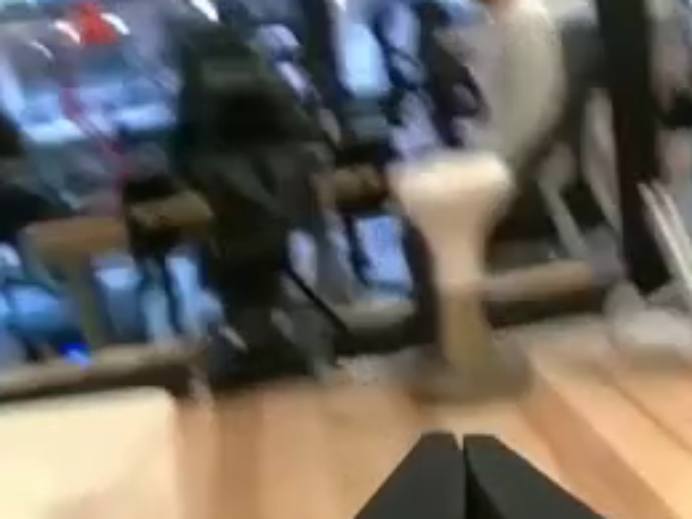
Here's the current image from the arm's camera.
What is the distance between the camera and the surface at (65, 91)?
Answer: 432.0 cm.
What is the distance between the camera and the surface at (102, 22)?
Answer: 425.6 cm.
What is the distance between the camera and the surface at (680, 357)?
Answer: 65.3 cm.
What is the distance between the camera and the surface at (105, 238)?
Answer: 202.3 cm.
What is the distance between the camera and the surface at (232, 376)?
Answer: 75.7 cm.
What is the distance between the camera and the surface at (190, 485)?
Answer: 58.7 cm.
